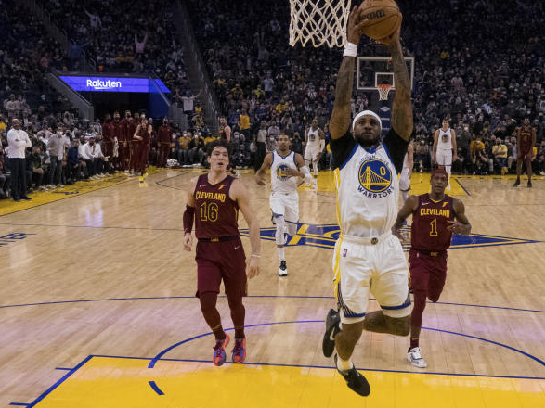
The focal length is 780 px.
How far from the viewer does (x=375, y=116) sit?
4.93 metres

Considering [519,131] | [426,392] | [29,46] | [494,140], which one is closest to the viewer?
[426,392]

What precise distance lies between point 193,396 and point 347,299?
5.61ft

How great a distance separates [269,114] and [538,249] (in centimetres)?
1813

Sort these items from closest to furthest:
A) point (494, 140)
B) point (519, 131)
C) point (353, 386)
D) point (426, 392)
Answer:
point (353, 386), point (426, 392), point (519, 131), point (494, 140)

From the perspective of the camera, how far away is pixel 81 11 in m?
34.5

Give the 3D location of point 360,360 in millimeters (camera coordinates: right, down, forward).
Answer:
(775, 1376, 6789)

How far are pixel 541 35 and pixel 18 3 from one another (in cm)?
2199

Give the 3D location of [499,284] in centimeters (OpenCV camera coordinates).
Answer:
(291, 102, 983)

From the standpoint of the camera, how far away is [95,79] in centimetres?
3046

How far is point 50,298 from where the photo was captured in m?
9.01

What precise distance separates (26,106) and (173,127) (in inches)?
204

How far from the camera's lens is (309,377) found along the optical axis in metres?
6.32

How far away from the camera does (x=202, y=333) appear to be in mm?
7556

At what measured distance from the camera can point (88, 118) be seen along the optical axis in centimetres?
2941

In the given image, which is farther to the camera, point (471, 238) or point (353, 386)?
point (471, 238)

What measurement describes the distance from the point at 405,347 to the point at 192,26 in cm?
2970

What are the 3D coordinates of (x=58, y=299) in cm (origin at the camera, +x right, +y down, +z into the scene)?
(-245, 109, 898)

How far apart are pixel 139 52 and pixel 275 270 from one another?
24400 millimetres

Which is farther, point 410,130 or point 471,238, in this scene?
point 471,238

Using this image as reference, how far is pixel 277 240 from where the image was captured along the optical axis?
10.1 m

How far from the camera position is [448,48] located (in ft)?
107

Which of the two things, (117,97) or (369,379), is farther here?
(117,97)
